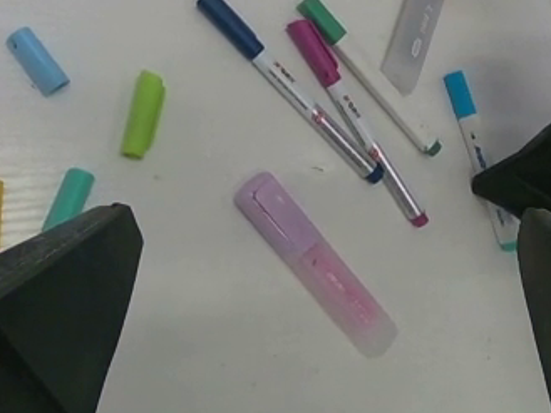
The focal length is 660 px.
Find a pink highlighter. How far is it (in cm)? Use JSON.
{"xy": [265, 203], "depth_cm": 32.8}
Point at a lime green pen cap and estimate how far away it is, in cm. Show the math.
Position in the image: (149, 91)
Edge pixels: (134, 158), (154, 73)
Apparent size = √((154 − 134)² + (158 − 73)²) = 87 px
True size ≈ 4.2 cm
Distance = focal length × true size ÷ apparent size = 660 × 4.2 ÷ 87 = 31.9 cm
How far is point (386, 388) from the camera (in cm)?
36.3
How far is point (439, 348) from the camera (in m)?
0.39
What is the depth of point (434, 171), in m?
0.41
